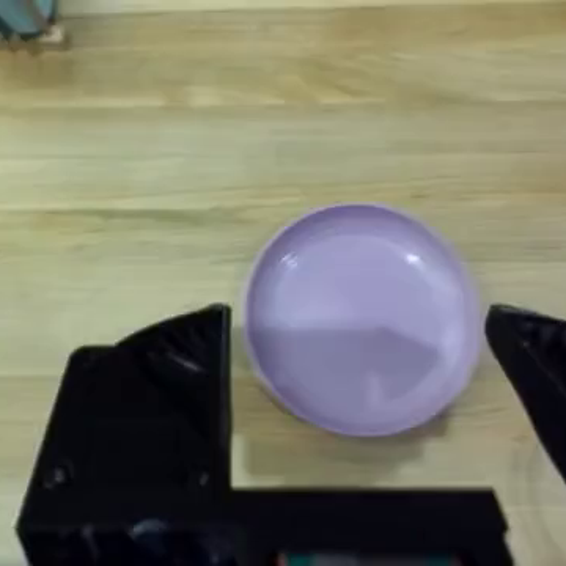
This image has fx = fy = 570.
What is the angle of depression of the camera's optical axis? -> 78°
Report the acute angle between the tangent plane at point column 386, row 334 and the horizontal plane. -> 1°
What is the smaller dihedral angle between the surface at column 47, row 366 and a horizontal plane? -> 0°
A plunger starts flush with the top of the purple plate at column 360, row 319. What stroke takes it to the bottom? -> 1.8 cm
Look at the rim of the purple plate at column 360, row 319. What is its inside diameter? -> 16.6 cm
